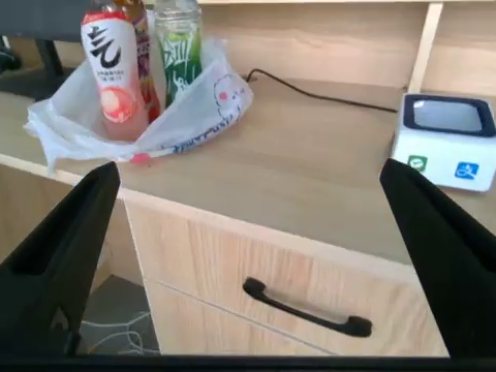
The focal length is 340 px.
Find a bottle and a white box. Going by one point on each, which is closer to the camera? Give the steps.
Bottle: pixel (186, 71), depth ≈ 49.1 cm
White box: pixel (448, 140), depth ≈ 34.7 cm
Depths: 34.7 < 49.1
Answer: white box
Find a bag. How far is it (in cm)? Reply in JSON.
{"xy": [210, 106], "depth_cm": 48.3}
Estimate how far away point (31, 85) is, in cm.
77.9
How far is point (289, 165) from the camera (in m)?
0.428
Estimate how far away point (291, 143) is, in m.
0.476
